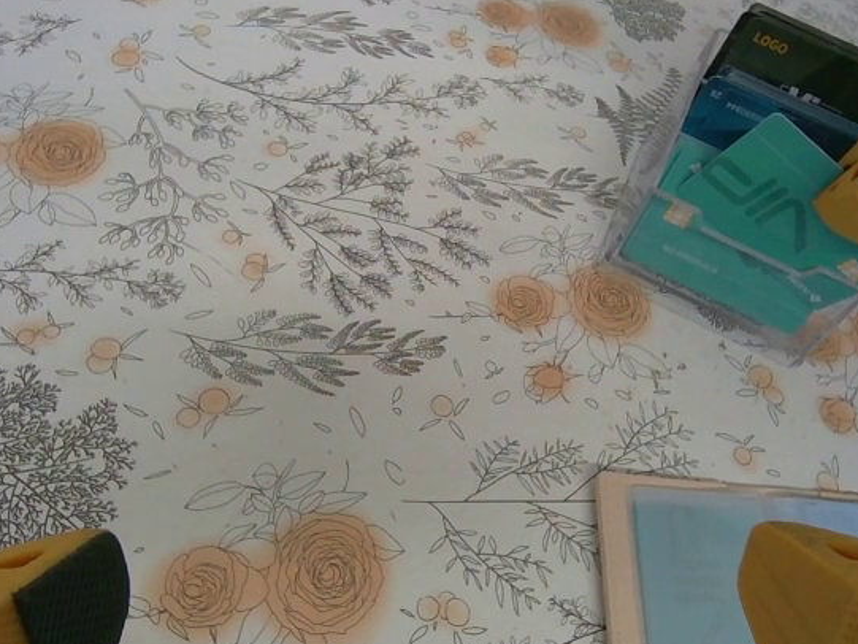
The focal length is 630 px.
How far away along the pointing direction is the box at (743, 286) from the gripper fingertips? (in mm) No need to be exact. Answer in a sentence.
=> Only counting the approach direction, the box at (743, 286) is forward of the fingertip plane by 194mm.
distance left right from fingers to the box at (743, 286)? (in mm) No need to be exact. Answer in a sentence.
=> In the left-right direction, the box at (743, 286) is displaced from the claw by 143mm to the right.
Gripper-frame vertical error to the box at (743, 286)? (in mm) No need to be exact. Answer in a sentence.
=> In the gripper frame, the vertical correction needed to align with the box at (743, 286) is 33mm down.
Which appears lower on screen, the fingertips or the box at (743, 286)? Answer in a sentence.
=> The fingertips are lower in the photo.
